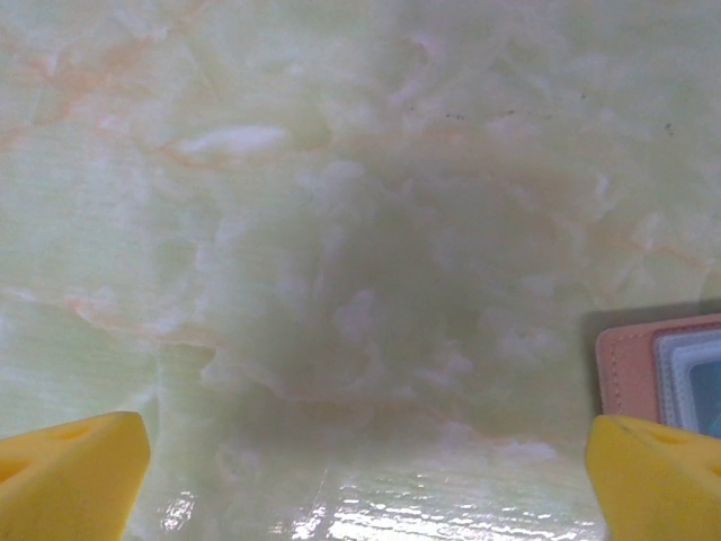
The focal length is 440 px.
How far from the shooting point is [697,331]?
0.13 metres

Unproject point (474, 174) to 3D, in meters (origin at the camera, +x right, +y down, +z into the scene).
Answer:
(0.034, -0.029, 0.132)

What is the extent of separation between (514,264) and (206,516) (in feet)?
0.37

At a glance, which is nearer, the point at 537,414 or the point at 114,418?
the point at 114,418

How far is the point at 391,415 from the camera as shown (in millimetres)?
127

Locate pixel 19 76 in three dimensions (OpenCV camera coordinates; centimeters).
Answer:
(-9.9, -5.6, 12.7)

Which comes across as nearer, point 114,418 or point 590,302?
point 114,418

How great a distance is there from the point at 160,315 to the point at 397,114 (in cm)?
9.0

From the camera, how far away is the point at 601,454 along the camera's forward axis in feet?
0.29

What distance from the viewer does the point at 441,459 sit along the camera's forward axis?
127mm

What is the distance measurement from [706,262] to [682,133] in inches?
1.60

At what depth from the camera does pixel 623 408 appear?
13.0cm

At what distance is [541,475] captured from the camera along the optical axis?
5.06 inches

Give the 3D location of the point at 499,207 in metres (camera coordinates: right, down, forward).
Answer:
(0.042, -0.019, 0.132)

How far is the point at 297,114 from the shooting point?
13.1 cm

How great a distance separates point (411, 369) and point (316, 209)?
0.05m

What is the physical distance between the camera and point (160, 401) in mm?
124

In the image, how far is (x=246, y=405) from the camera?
125 mm

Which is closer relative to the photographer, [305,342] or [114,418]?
[114,418]

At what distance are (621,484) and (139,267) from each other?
0.13 metres

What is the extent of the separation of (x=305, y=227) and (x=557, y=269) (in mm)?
76
